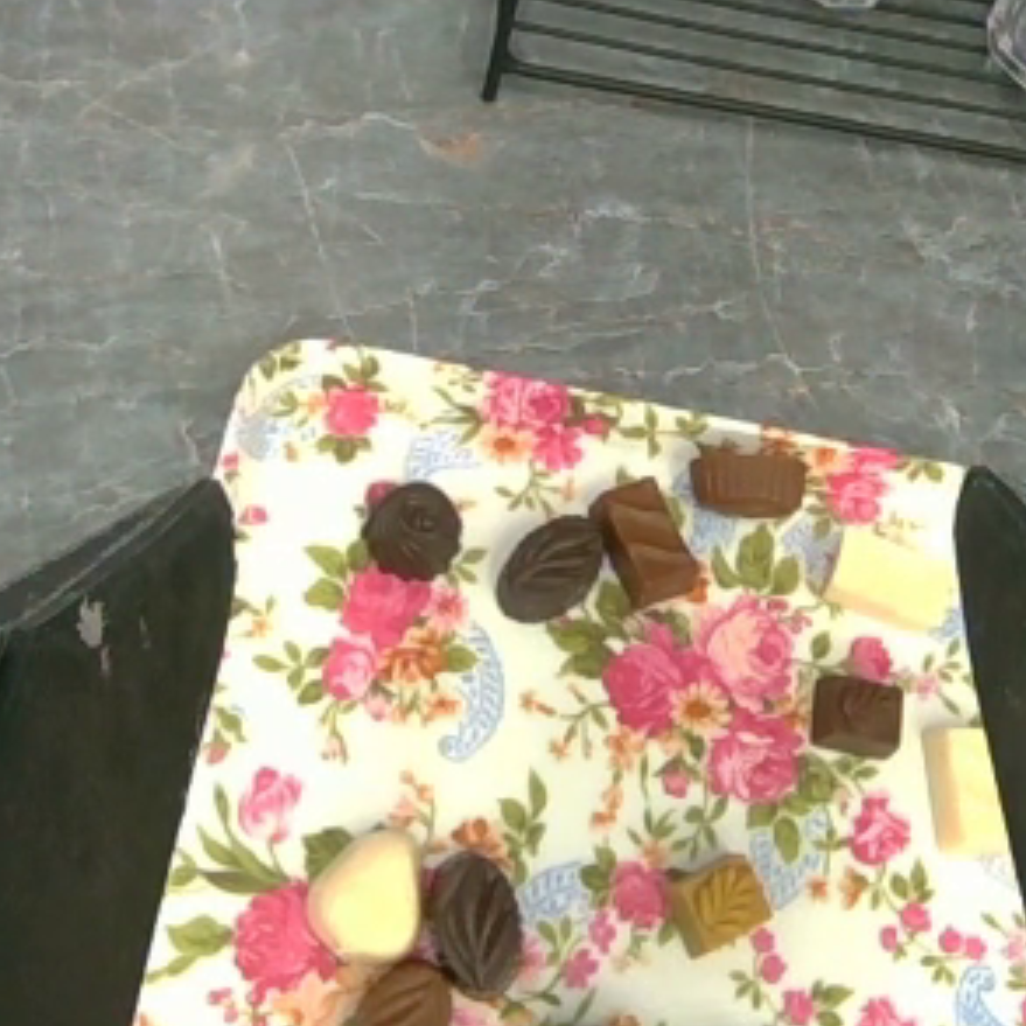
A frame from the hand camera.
The chocolates length? Answer in cm. Reply in plain English. About 3.8 centimeters.
Before I do anything, I need to know how wide the chocolates is. Answer in cm. Reply in plain English. About 2.6 centimeters.
What is the depth value of the chocolates? Answer in cm. Reply in plain English. Close to 39.9 centimeters.
